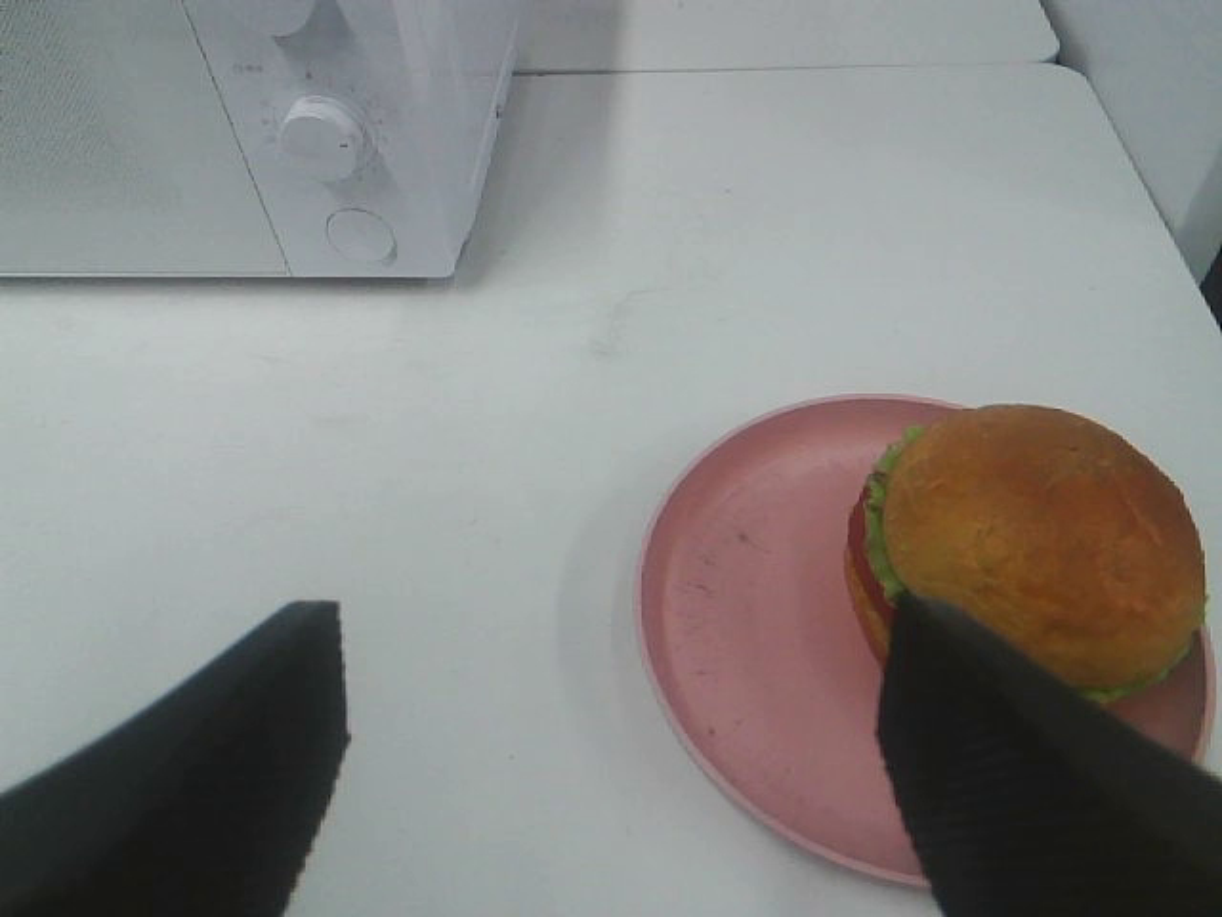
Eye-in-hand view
- If the round button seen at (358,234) were pushed to the burger, would it move closer to the viewer or farther from the viewer?
- closer
- To bring the burger to the pink plate seen at (766,673), is the motion to the right or to the left in the image?
- left
- Given that the burger won't move, must the round button go left or right to reach it?
- right
- Does the round button measure wider than 0.05 meters? Yes or no?
- no
- With the pink plate seen at (766,673) as the goal, is the required motion of the microwave seen at (210,138) to the left or to the right in the image?
- right
- Against the pink plate seen at (766,673), is the knob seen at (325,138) positioned right or left in this shot?
- left
- Is the burger farther from or closer to the camera than the microwave seen at (210,138)? State which.
- closer
- When the burger is moved over to the knob, does it end up farther from the camera or closer to it?
- farther
